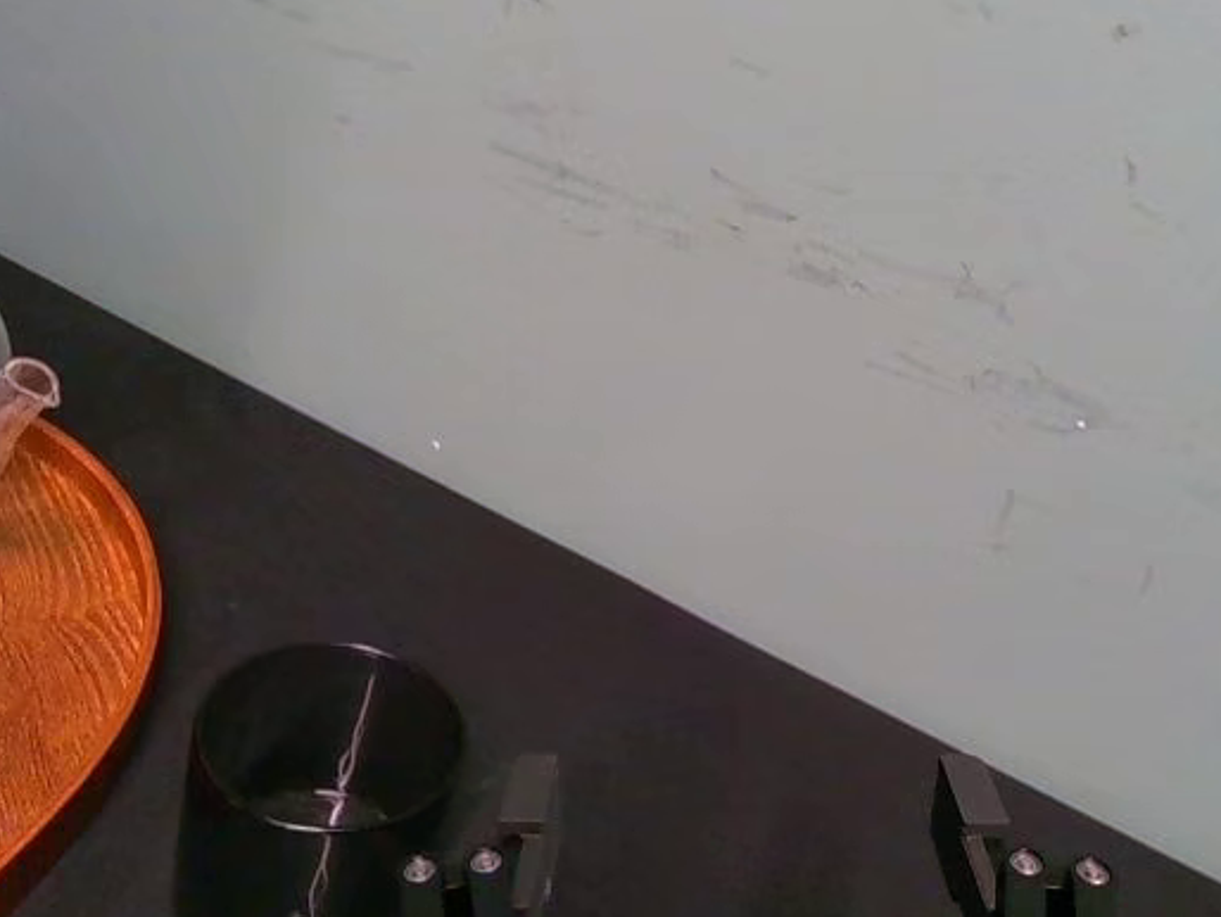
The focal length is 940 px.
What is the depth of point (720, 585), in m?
0.439
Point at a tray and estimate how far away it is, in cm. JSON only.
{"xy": [53, 561], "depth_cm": 31.7}
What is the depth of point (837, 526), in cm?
41.1
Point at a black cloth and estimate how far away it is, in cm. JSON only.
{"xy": [744, 804], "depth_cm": 34.2}
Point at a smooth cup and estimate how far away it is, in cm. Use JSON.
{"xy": [326, 744], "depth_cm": 27.0}
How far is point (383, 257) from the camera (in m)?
0.435
